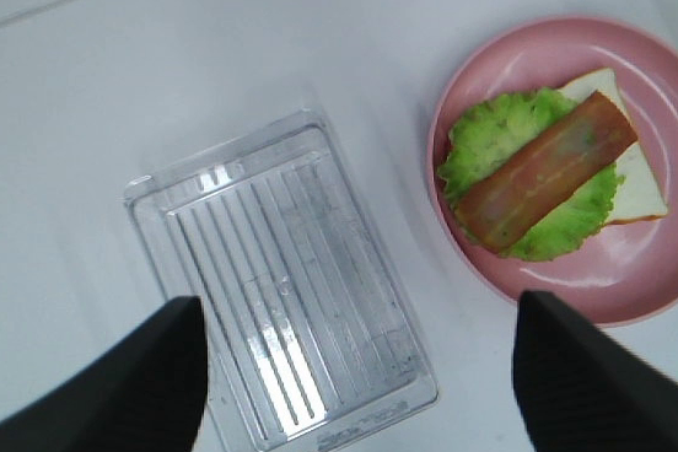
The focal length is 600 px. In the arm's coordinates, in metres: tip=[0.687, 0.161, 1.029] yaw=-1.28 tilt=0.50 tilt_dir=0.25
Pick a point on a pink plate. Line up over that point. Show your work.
Pink plate: at (633, 270)
Going straight down, the gripper lands at: (340, 282)
Offset right in the image ≈ 0.202 m
Offset up in the image ≈ 0.011 m
Image right, in the arm's axes = (cos(yaw), sin(yaw)) = (cos(-1.28), sin(-1.28)) = (0.287, -0.958)
Image up, in the arm's axes = (-sin(yaw), cos(yaw)) = (0.958, 0.287)
Move = offset right · image right + offset up · image up = 0.202 · (0.287, -0.958) + 0.011 · (0.958, 0.287) = (0.069, -0.190) m
Goal = tip + move = (0.687, 0.161) + (0.069, -0.190) = (0.756, -0.029) m
Distance to move = √(0.069² + (-0.190)²) = 0.202 m
Lined up before moving (within 0.02 m)? 0.202 ≥ 0.02, so no
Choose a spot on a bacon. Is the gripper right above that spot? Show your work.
Bacon: at (545, 172)
Going straight down, the gripper lands at: (340, 282)
Offset right in the image ≈ 0.133 m
Offset up in the image ≈ 0.073 m
Image right, in the arm's axes = (cos(yaw), sin(yaw)) = (cos(-1.28), sin(-1.28)) = (0.287, -0.958)
Image up, in the arm's axes = (-sin(yaw), cos(yaw)) = (0.958, 0.287)
Move = offset right · image right + offset up · image up = 0.133 · (0.287, -0.958) + 0.073 · (0.958, 0.287) = (0.108, -0.106) m
Goal = tip + move = (0.687, 0.161) + (0.108, -0.106) = (0.795, 0.055) m
Distance to move = √(0.108² + (-0.106)²) = 0.151 m
Lined up (within 0.02 m)? 0.151 ≥ 0.02, so no
